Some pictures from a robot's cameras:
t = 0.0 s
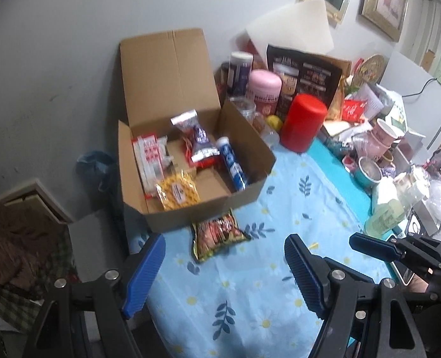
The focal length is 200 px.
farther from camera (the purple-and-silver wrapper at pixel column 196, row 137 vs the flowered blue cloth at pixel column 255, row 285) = purple-and-silver wrapper
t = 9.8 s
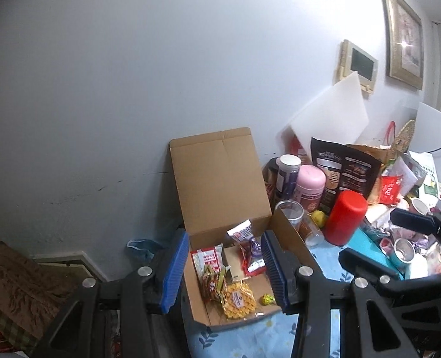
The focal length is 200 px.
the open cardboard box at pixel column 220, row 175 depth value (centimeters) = 49.5
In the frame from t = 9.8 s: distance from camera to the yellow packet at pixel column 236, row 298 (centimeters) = 36.7
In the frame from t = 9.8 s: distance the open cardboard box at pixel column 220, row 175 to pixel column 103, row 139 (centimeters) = 32.9
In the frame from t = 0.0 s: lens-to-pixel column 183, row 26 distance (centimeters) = 39.5
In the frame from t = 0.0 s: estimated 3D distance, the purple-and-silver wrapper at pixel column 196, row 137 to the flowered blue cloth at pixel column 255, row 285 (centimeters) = 31.5
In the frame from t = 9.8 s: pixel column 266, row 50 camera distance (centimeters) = 41.6
